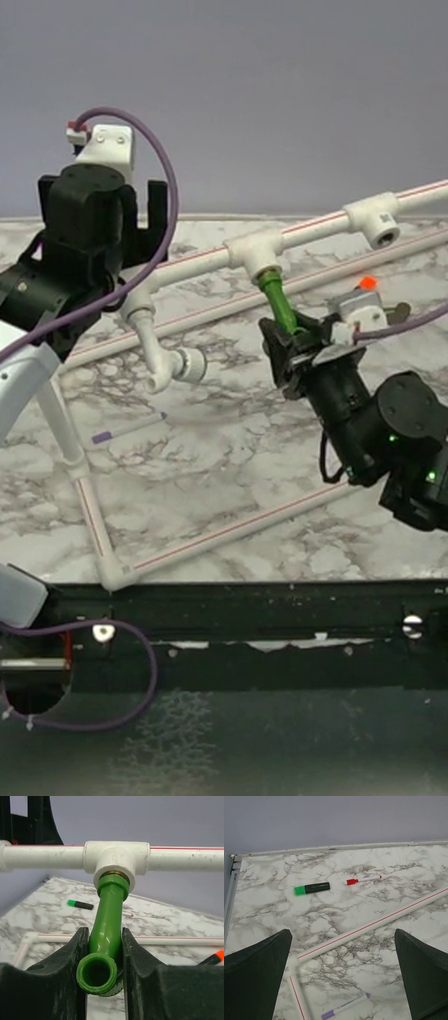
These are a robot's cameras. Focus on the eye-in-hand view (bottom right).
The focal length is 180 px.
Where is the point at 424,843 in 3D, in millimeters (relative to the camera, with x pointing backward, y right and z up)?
(-571, 289, 212)

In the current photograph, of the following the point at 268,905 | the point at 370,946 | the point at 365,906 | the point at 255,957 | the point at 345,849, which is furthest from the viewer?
the point at 345,849

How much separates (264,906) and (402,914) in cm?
39.9

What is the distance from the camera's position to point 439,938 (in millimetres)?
459

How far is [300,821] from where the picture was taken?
526 millimetres

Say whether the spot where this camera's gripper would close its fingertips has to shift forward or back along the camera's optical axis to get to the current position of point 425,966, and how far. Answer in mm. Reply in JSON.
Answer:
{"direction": "back", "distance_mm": 63}

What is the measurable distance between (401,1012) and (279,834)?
590mm

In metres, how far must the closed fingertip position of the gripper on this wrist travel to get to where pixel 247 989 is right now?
0.078

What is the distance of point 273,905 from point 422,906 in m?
0.433

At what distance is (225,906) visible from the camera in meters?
0.597

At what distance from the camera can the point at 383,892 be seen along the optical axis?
52.6 cm

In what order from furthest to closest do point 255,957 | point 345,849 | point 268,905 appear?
point 345,849, point 268,905, point 255,957

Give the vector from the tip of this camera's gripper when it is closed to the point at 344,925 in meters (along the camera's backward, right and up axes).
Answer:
(-0.356, 0.019, -0.026)

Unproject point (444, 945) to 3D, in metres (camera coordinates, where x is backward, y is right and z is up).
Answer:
(-0.452, 0.283, -0.098)

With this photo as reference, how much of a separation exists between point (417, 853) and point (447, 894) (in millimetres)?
162

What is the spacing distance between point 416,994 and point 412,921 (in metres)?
0.420

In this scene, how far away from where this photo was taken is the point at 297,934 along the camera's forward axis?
20.14 inches

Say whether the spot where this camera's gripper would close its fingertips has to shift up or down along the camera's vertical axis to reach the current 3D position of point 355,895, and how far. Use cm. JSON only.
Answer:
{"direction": "up", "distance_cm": 5.7}

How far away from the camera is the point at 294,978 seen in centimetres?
44.5

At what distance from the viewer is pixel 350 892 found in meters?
0.538

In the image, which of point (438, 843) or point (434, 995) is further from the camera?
point (438, 843)

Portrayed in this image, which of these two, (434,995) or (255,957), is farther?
(255,957)

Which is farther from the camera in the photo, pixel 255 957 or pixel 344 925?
pixel 344 925

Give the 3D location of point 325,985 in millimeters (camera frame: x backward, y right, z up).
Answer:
(-455, -26, -193)

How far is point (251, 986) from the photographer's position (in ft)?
0.306

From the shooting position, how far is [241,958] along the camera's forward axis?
0.091 m

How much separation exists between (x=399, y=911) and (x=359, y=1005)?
0.868 feet
